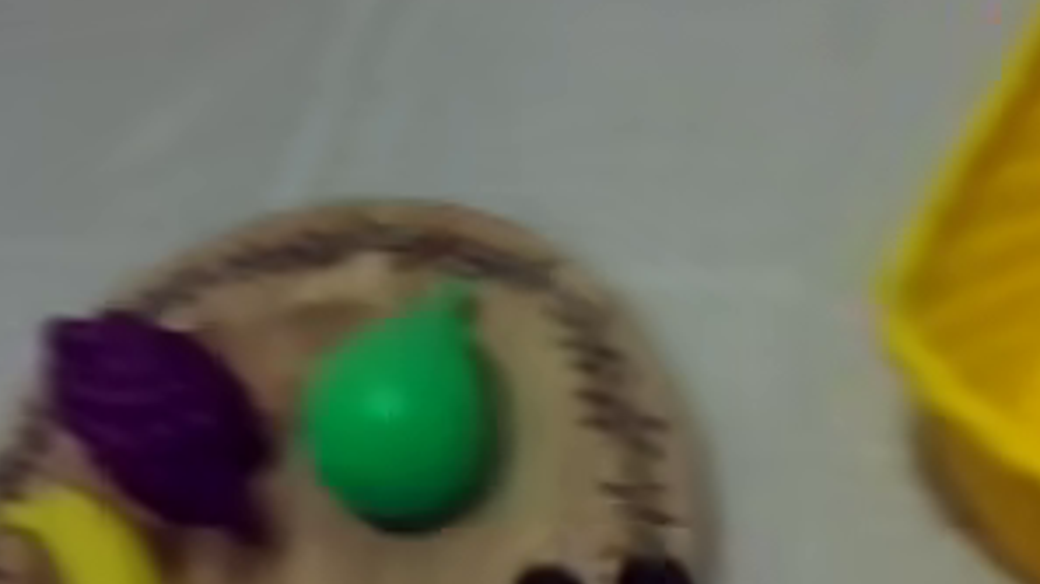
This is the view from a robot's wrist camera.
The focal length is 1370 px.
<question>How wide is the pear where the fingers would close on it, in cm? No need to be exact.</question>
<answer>approximately 7 centimetres</answer>
